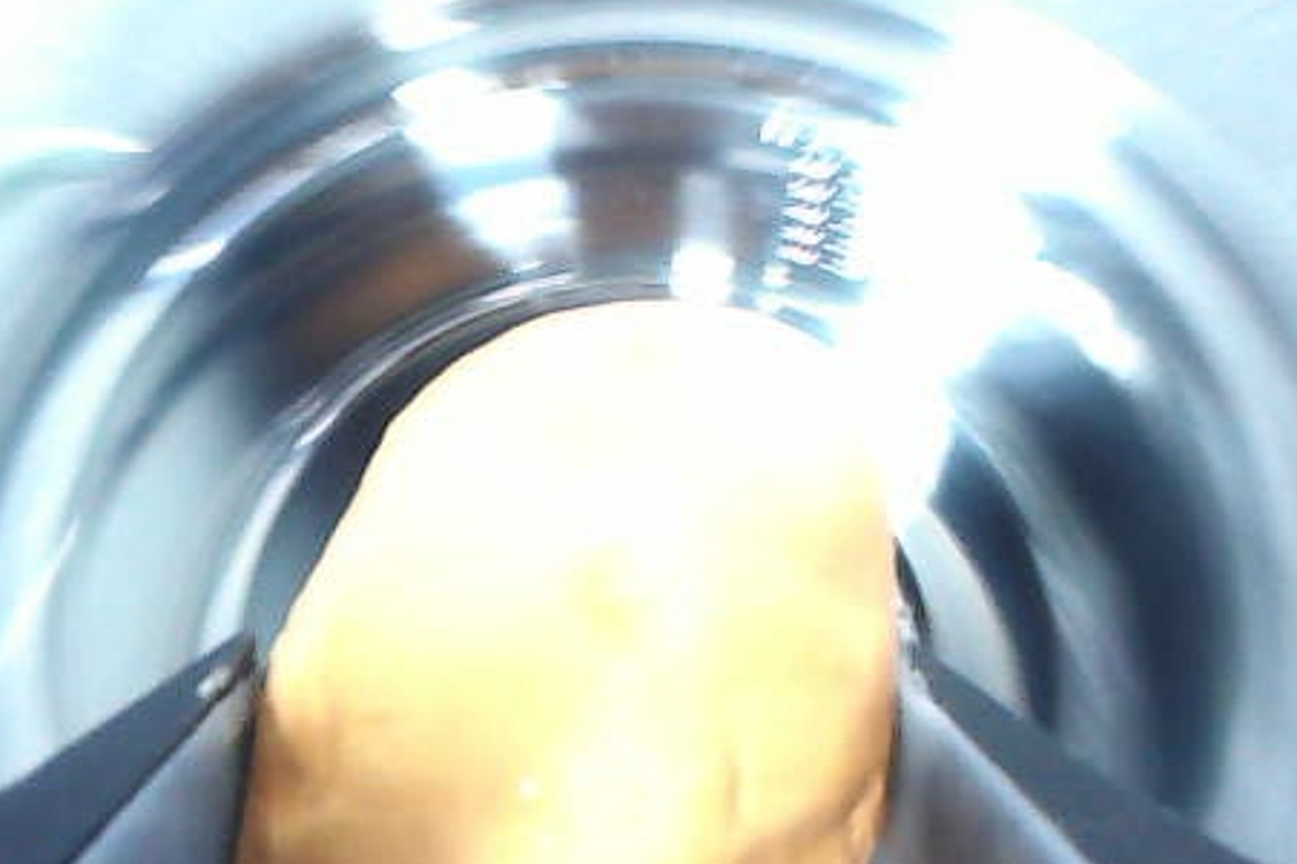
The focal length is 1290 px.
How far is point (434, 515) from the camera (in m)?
0.108
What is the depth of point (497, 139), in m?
0.259
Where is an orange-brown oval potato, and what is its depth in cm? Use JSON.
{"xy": [578, 730], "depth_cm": 9.3}
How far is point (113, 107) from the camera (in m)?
0.401
